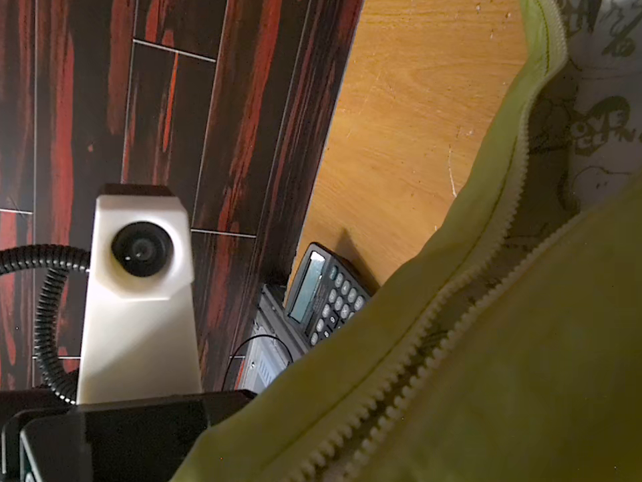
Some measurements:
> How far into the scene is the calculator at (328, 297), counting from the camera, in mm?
Depth: 555mm.
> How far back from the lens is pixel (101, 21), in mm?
The depth is 541mm.
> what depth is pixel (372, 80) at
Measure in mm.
Somewhere near 573mm.
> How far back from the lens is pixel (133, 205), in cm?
Somewhere near 15cm.
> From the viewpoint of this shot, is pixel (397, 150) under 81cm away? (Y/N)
Y
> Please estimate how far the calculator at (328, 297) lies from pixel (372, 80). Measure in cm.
That's roughly 25cm.
